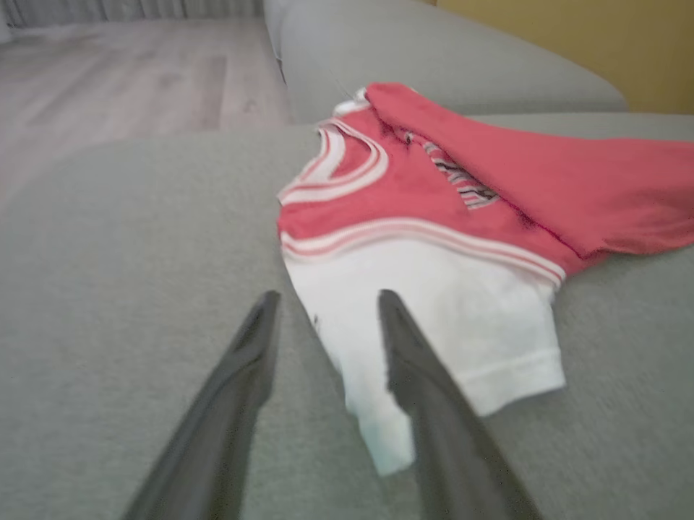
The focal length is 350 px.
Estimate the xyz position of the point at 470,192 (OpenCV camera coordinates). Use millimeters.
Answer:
(89, -49, 261)

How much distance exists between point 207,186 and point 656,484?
314 mm

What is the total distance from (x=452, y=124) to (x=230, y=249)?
0.234 meters

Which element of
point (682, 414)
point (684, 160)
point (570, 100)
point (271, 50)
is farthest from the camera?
point (271, 50)

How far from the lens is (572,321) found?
0.190 m

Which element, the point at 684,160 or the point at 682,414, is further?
the point at 684,160

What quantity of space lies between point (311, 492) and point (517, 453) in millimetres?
86

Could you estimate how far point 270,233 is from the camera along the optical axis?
0.231 metres

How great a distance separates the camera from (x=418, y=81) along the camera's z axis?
58.5 centimetres

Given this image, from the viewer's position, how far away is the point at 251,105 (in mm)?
1432

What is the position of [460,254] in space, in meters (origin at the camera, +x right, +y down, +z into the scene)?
(0.061, -0.003, 0.194)

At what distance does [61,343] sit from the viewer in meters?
0.169

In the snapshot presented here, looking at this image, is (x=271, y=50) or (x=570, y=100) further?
(x=271, y=50)

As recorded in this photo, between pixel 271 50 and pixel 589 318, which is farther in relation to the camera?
pixel 271 50

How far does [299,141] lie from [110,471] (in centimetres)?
29.5

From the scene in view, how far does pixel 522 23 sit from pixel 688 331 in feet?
3.521

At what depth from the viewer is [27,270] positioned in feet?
0.684

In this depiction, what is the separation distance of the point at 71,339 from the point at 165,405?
70 mm

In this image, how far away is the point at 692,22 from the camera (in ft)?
1.941

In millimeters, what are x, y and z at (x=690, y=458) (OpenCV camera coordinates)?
(151, 87, 149)

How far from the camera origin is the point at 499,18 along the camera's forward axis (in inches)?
41.87

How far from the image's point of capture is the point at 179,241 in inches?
8.88

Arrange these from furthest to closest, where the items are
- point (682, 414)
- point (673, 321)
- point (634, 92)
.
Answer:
point (634, 92), point (673, 321), point (682, 414)
